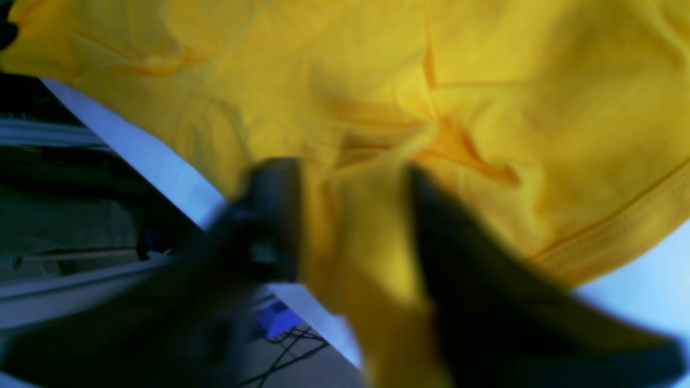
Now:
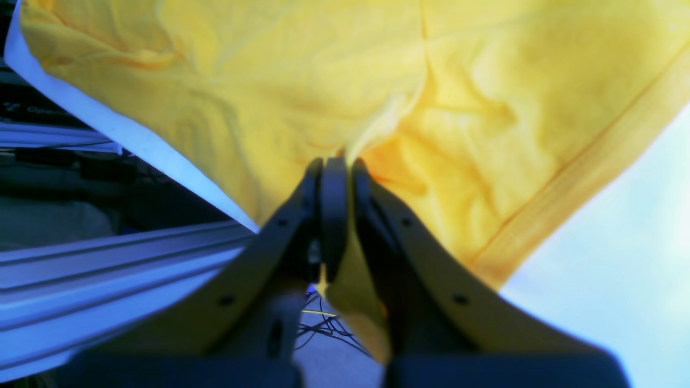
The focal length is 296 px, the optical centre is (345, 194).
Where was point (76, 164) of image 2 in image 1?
[105, 163]
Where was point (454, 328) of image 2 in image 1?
on the gripper
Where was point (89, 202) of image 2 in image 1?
[115, 199]
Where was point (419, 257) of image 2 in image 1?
on the gripper
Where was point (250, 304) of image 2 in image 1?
on the gripper
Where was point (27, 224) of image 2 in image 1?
[57, 219]
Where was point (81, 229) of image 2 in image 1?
[106, 225]
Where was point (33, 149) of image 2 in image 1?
[63, 149]
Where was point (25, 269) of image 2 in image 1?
[30, 301]
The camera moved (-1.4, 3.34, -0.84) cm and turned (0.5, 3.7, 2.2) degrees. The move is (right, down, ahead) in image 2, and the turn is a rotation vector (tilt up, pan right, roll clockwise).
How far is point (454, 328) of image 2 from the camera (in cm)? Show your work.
Match in image 1: it moves with the camera, so can't triangulate
Estimated depth ≈ 5.3 cm
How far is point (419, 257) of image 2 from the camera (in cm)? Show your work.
Match in image 1: it moves with the camera, so can't triangulate
Estimated depth ≈ 6.9 cm
